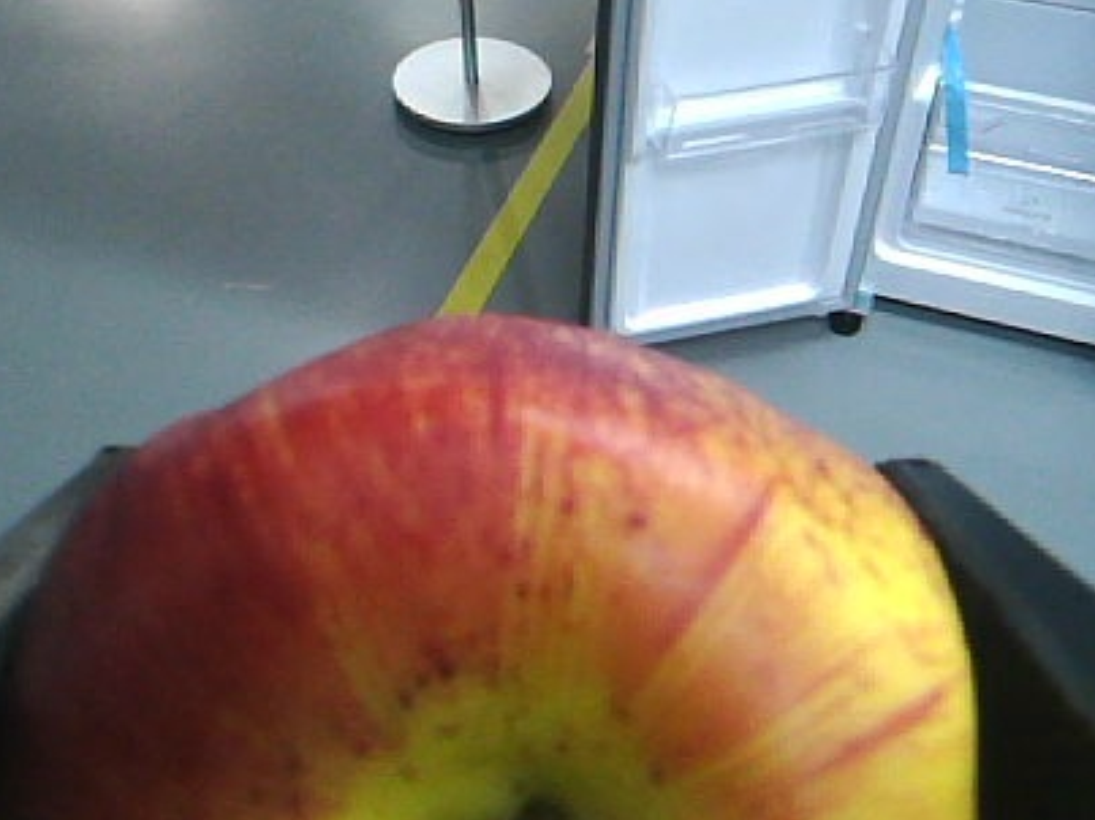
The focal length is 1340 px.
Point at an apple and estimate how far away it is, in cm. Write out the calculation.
Position in the image: (495, 612)
Edges: (28, 612), (955, 612)
Size in pixels = 955 - 28 = 927 px
Physical size ≈ 6.3 cm
Distance = focal length × physical size / size in pixels = 1340 × 6.3 / 927 = 9.1 cm
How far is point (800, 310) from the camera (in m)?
1.78
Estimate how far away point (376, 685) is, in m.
0.08
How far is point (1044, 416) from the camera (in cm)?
172.7
